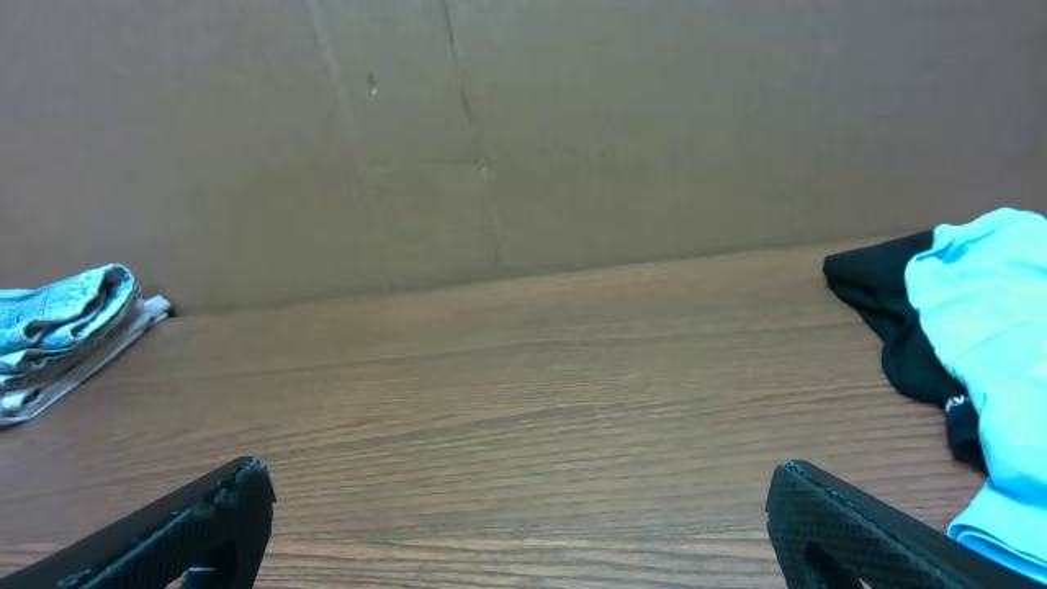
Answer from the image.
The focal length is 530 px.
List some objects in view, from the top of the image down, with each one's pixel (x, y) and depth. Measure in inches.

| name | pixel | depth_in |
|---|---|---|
| black cloth | [871, 280] | 17.5 |
| light blue cloth | [979, 295] | 14.8 |
| light blue cloth | [38, 328] | 22.5 |

